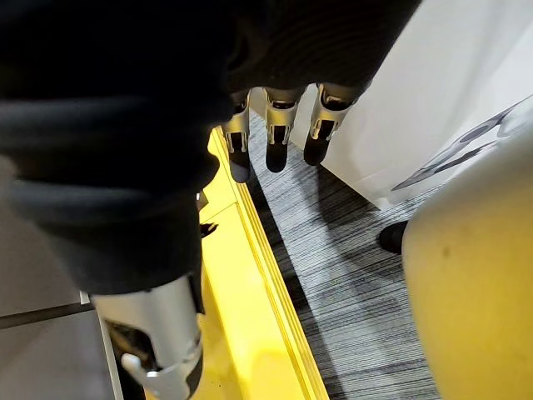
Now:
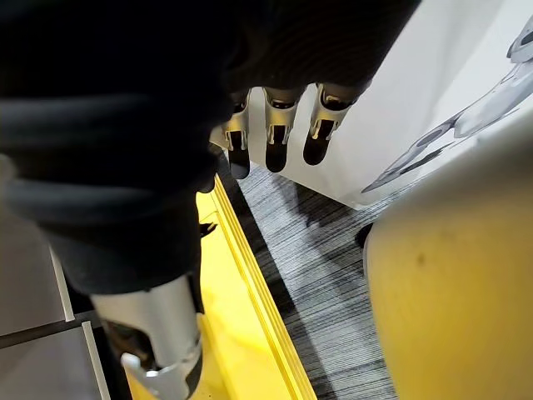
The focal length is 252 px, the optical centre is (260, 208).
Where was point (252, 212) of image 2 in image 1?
[270, 206]
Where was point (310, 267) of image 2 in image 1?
[326, 265]
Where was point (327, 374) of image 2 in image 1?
[338, 375]
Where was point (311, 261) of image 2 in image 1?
[328, 259]
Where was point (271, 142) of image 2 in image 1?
on the gripper
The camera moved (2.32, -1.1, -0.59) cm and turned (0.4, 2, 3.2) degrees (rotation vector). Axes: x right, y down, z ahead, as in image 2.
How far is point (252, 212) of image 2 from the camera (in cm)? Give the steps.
Same point in image 1: (270, 206)
Lens distortion: small
Without the rotation = (270, 206) rotated by (-0.4, -2, -3.2) degrees = (261, 207)
Shift in x = 261 - 252 = 9 px, too small to triangulate
Estimated depth ≈ 68.2 cm
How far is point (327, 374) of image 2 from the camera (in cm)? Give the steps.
Same point in image 1: (338, 375)
Lens distortion: small
Without the rotation = (338, 375) rotated by (-0.4, -2, -3.2) degrees = (338, 371)
Shift in x = 338 - 327 = 11 px
Pixels from centre = 338 - 260 = 78 px
Depth = (focal length · move right - pixels from centre · move ahead) / shift = (252 · 2.32 - 78 · (-0.59)) / 11 = (584.64 - (-46.02)) / 11 = 630.66 / 11 = 57.3 cm
